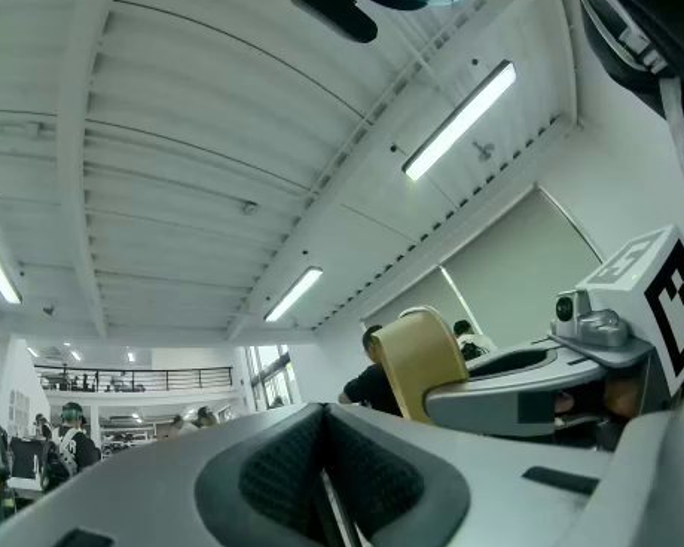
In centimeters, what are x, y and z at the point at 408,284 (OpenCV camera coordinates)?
(110.1, 17.6, 368.8)

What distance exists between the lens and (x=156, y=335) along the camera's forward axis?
277.1 centimetres

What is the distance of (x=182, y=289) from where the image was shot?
8.075 feet

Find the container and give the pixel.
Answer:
[418, 360]

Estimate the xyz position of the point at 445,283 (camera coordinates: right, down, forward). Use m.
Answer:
(1.644, 0.134, 3.444)

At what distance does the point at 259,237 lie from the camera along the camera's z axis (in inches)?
97.68

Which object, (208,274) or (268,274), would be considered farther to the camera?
(268,274)

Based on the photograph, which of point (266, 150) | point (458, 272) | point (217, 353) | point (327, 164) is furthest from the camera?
point (217, 353)

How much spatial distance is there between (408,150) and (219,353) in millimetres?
4591

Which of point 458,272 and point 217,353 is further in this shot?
point 217,353

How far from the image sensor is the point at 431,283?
3570mm

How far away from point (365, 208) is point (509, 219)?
2181 mm

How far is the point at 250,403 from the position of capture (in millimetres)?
3660

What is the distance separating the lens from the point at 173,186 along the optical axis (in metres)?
1.547

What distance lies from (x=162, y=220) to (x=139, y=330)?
211.6 centimetres

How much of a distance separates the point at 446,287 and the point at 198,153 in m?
3.574

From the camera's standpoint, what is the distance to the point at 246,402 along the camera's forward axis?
3.649 meters

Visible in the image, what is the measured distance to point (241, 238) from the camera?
2366mm
